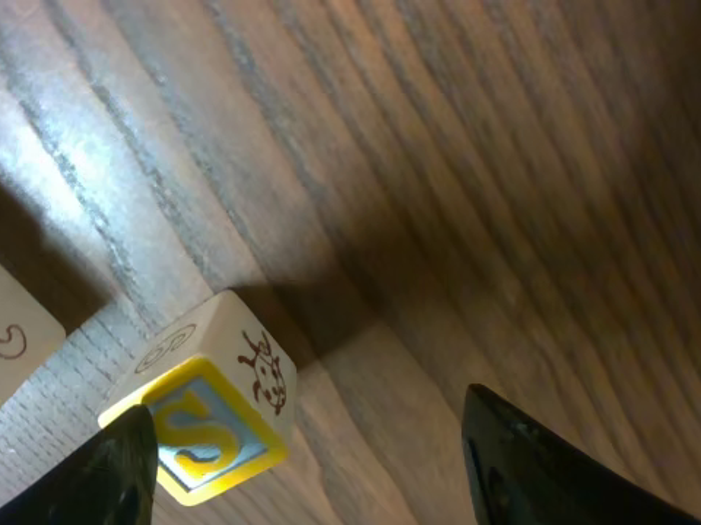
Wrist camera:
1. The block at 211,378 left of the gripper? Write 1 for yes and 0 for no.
1
